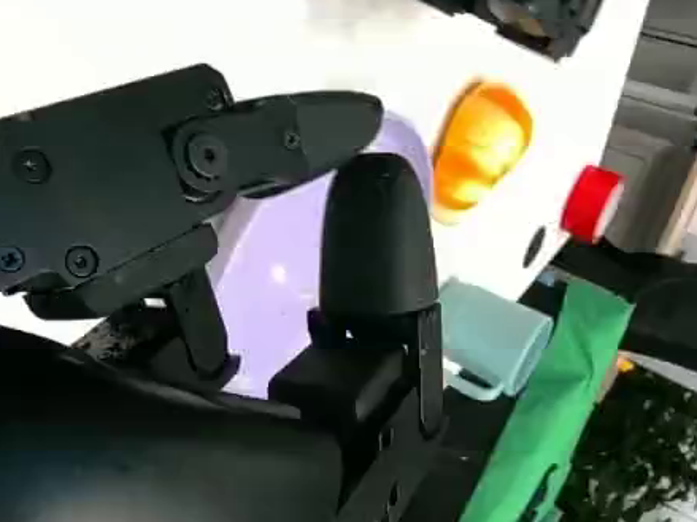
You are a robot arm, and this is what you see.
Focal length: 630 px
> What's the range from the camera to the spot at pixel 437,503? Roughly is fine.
Roughly 89 cm
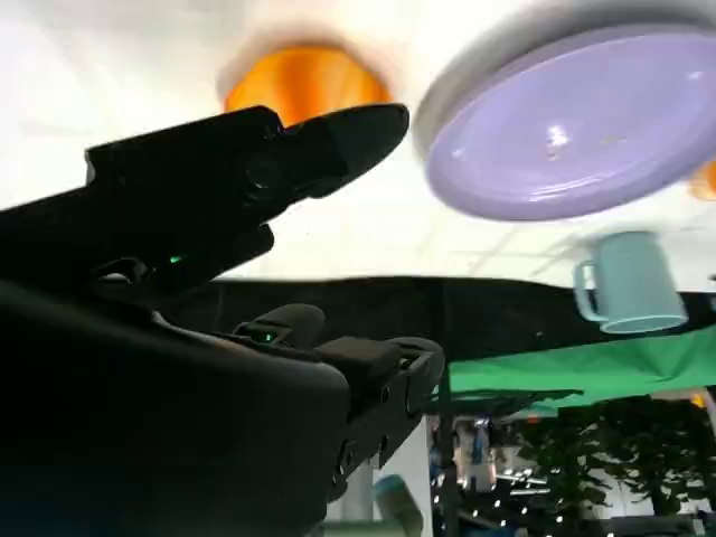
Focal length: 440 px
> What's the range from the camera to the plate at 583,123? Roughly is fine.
Roughly 30 cm
